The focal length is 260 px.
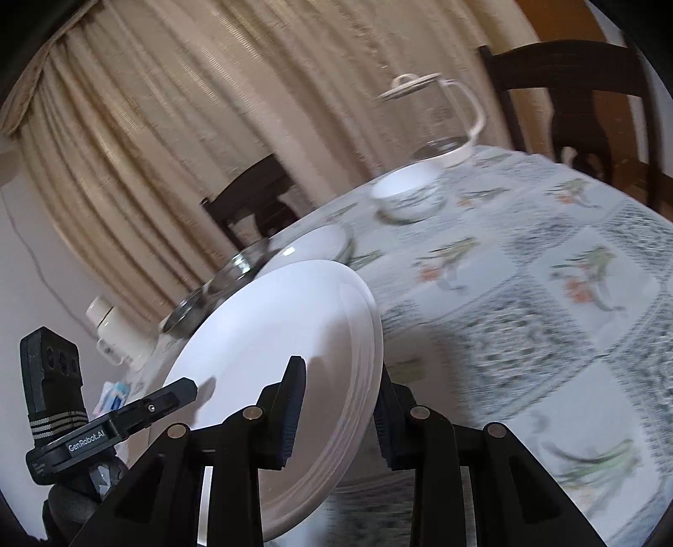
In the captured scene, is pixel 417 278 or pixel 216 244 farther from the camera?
pixel 216 244

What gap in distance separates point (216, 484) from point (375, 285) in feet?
0.832

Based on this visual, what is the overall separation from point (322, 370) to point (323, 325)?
28mm

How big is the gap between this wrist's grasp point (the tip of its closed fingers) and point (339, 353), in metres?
0.009

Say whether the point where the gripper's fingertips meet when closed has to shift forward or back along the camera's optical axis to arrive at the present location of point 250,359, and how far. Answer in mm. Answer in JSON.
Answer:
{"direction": "forward", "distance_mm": 60}

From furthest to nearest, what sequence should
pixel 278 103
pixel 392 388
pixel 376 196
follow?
pixel 278 103, pixel 376 196, pixel 392 388

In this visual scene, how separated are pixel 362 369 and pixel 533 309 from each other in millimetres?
145

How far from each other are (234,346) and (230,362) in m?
0.014

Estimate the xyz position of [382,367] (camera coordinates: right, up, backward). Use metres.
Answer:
(0.018, -0.028, -0.100)

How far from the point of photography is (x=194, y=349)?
20.5 cm

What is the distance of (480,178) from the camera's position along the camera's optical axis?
33.0 cm

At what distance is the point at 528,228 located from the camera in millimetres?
208

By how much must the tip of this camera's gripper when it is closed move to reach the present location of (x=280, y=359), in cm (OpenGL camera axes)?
(-4.1, -0.7, -4.4)

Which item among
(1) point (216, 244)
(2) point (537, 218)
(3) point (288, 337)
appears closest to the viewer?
(3) point (288, 337)

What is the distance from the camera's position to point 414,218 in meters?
0.323

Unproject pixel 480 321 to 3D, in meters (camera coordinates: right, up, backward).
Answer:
(0.108, -0.019, -0.176)

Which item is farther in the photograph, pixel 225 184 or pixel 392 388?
pixel 225 184

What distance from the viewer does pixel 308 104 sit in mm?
597

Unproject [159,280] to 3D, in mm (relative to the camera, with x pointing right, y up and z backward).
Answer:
(-772, 68, -930)

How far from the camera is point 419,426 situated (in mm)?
69

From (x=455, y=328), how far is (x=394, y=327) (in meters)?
0.055

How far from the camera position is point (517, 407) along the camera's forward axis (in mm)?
117

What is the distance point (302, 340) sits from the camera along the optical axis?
0.166 m

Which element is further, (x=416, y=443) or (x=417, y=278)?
(x=417, y=278)

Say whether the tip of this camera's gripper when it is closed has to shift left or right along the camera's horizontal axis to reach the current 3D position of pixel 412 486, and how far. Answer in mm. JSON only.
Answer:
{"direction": "right", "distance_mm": 42}

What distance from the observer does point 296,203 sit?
0.876 meters

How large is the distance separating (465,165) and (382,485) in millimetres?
484
